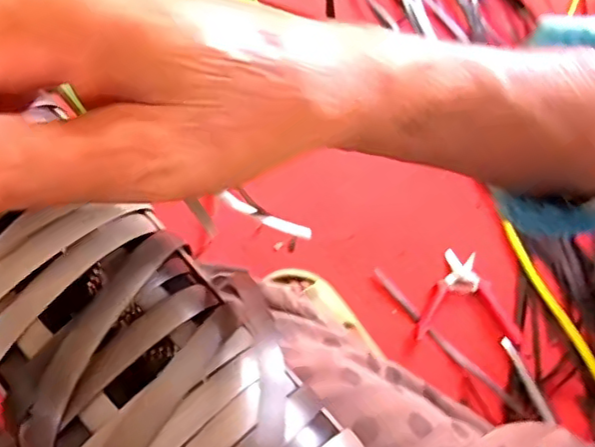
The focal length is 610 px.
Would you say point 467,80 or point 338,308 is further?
point 338,308

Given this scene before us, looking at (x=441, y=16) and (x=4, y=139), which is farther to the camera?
(x=441, y=16)

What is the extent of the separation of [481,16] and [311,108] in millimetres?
1028

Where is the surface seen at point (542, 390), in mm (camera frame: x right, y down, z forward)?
(346, 235, 872)

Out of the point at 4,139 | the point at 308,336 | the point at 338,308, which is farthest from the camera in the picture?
the point at 338,308

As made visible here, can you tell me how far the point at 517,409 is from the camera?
0.84 meters

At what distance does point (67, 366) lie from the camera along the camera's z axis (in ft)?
0.56

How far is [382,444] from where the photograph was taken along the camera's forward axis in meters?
0.43

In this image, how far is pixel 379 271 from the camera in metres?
0.91

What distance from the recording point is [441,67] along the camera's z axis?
0.17m

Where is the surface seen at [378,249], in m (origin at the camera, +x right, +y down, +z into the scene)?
(0.122, 0.039, 0.922)

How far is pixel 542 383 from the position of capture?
34.58 inches

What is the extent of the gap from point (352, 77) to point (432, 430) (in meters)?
0.36

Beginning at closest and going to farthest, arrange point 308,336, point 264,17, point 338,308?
point 264,17 < point 308,336 < point 338,308

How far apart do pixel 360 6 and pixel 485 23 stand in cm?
21.9

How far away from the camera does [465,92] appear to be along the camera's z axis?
0.18 metres

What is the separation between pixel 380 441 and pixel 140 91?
36.3 centimetres

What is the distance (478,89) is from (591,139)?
6.4 centimetres

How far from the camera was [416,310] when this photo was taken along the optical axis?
90.8 centimetres

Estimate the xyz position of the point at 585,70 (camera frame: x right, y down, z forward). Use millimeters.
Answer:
(102, -54, 217)

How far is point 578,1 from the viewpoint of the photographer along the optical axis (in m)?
1.05

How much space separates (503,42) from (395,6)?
0.645ft
